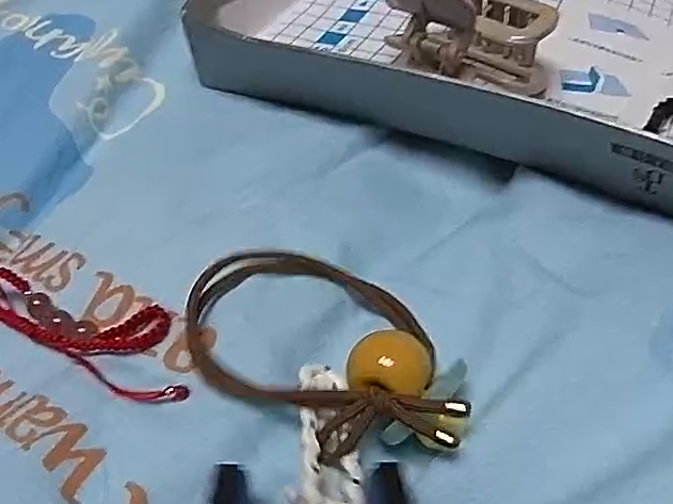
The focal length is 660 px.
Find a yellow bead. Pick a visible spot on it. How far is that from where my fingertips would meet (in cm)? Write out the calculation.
Where the fingertips would meet: pixel (303, 499), depth ≈ 12.9 cm
Yellow bead: pixel (390, 361), depth ≈ 12.7 cm
Ahead = object depth - fingertip depth = 12.7 - 12.9 = -0.2 cm
Right of the fingertips ≈ 1.7 cm
Down from the fingertips ≈ -2.8 cm
Straight-line distance = √(ahead² + right² + down²) = √((-0.2)² + 1.7² + (-2.8)²) = 3.3 cm
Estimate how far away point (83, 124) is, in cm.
24.7
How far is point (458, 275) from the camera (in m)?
0.166
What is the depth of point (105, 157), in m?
0.231
